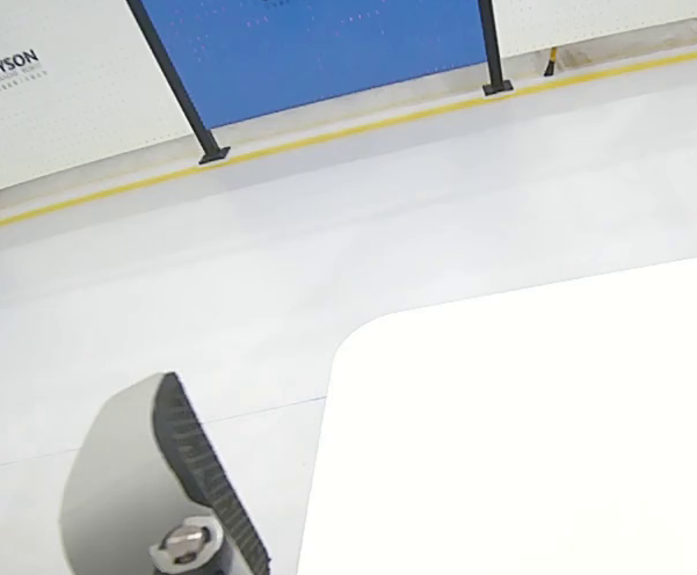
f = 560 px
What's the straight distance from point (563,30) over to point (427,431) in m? 2.75
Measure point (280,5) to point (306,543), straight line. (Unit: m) 2.74
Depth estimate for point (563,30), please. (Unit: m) 2.61
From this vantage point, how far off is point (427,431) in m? 0.35
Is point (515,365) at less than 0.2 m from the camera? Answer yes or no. no
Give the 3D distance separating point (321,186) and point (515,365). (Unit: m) 2.13
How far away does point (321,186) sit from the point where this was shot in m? 2.44
